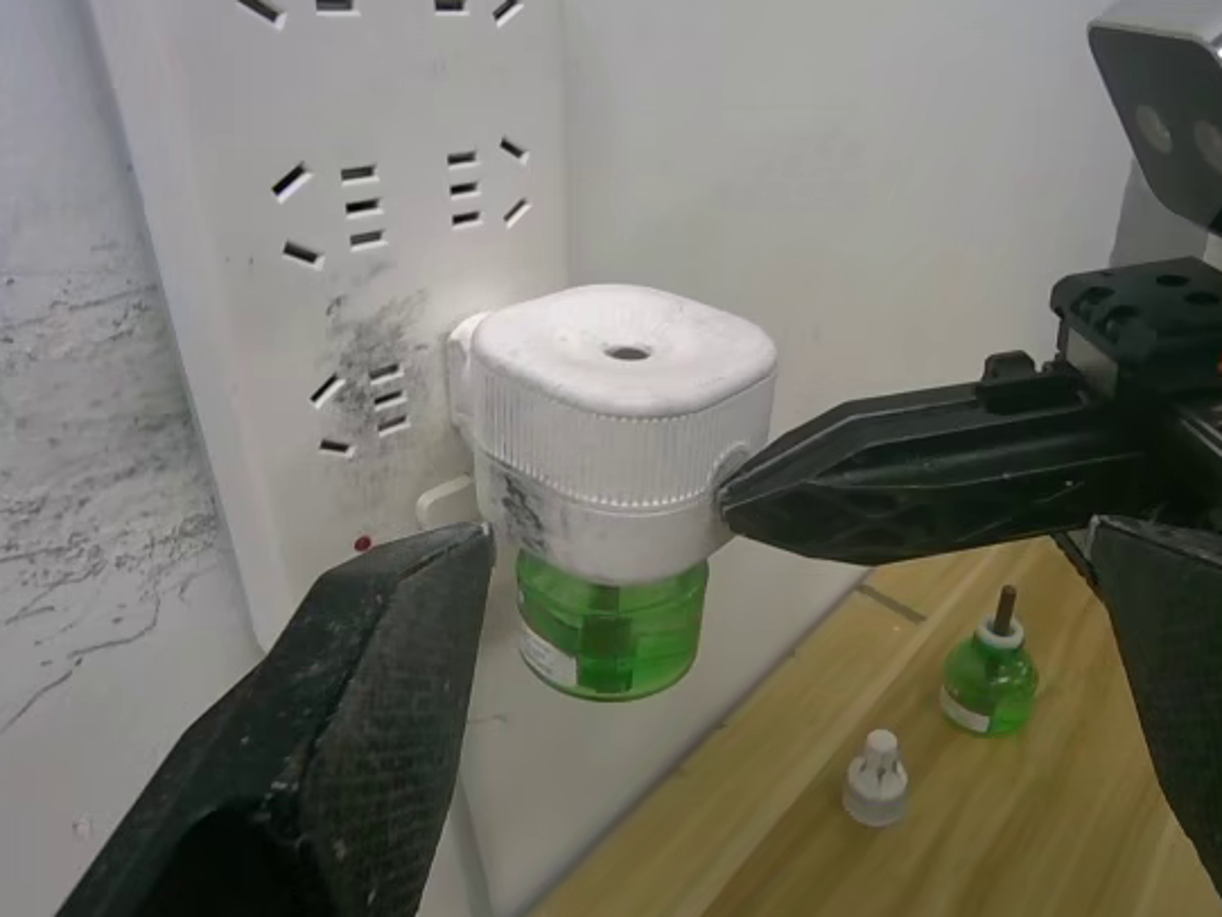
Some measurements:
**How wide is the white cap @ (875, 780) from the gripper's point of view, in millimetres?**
The real width of the white cap @ (875, 780) is roughly 27 mm.

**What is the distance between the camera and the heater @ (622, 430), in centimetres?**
In camera coordinates, the heater @ (622, 430) has a depth of 15.4 cm.

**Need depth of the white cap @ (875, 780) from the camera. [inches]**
The camera sees the white cap @ (875, 780) at a depth of 14.7 in.

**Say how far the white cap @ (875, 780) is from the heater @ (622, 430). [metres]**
Going straight from the white cap @ (875, 780) to the heater @ (622, 430) covers 0.274 m.

